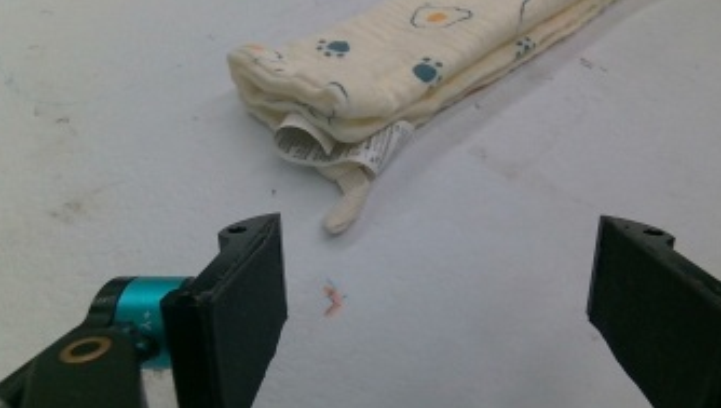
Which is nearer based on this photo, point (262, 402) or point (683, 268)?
point (683, 268)

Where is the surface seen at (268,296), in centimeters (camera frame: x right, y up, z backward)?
(-1.8, -1.9, -9.4)

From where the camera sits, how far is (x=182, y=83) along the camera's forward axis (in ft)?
0.769

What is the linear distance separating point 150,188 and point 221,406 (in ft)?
0.446

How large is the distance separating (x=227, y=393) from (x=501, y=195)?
0.141 meters

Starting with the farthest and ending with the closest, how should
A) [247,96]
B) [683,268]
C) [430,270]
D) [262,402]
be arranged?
1. [247,96]
2. [430,270]
3. [262,402]
4. [683,268]

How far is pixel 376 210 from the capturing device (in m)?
0.181

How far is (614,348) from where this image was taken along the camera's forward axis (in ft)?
0.291

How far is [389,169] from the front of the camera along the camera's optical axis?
19.6 cm

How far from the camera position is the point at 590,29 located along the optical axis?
0.275 m

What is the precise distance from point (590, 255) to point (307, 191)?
110 mm

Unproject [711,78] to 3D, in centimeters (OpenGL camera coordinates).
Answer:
(19.2, 6.9, -24.5)

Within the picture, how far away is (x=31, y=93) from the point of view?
0.227m

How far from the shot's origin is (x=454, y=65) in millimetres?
205

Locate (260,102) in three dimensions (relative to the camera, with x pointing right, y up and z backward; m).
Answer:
(-0.042, 0.043, -0.203)

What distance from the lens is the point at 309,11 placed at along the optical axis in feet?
0.916

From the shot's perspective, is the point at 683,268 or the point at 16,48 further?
the point at 16,48

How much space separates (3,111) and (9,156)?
0.110ft

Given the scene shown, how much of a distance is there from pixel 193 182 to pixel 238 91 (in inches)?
1.91

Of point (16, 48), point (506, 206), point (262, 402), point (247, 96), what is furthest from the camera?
point (16, 48)

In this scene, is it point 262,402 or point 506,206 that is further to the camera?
point 506,206

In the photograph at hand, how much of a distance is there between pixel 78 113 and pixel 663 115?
0.276m

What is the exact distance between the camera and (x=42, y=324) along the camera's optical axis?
5.87 inches
